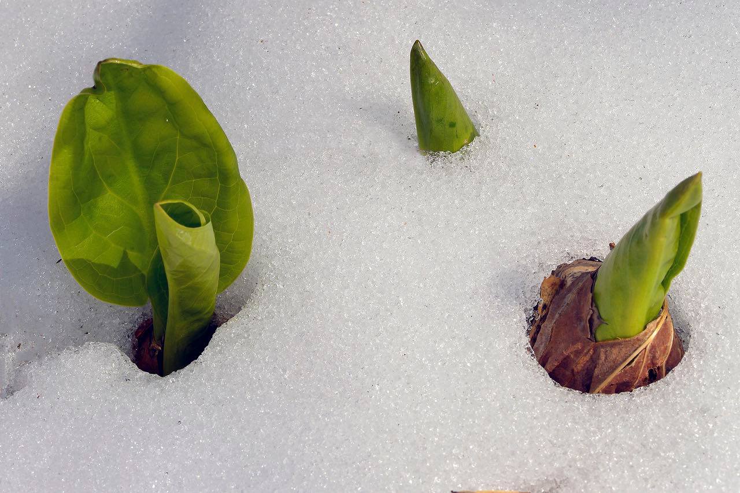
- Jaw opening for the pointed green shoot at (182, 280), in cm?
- Probably around 3.2 cm.
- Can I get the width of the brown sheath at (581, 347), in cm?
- It measures about 6.8 cm.
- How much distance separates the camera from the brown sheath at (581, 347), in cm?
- Close to 48.1 cm.
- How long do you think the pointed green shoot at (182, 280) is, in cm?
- It's about 7.7 cm long.
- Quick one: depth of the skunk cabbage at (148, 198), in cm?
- Approximately 50.4 cm.
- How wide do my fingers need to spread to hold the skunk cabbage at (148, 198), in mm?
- Just about 93 mm.
